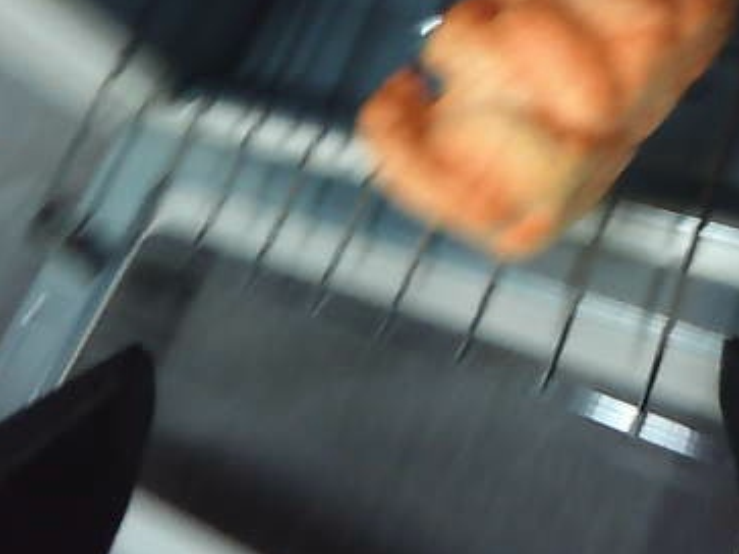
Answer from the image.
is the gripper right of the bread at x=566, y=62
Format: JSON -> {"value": false}
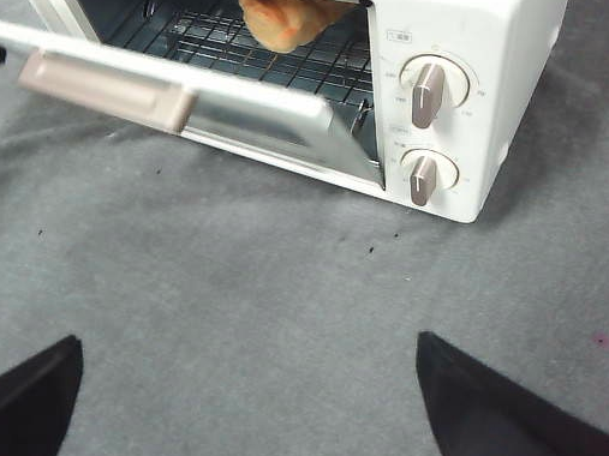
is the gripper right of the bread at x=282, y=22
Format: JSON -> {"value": false}
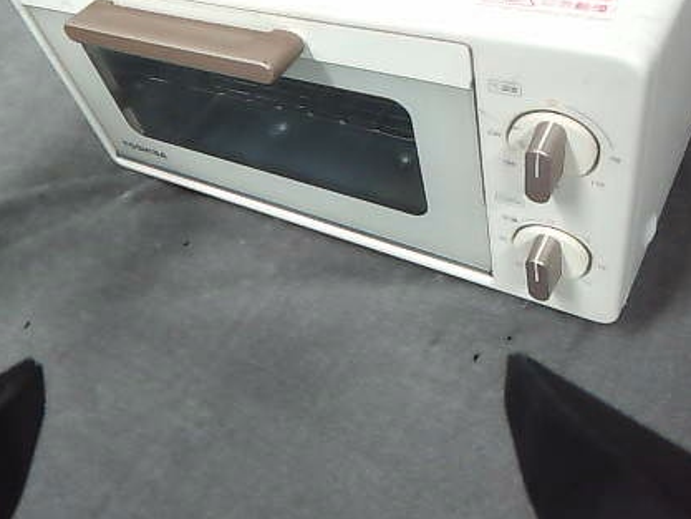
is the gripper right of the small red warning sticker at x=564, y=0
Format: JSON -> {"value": false}
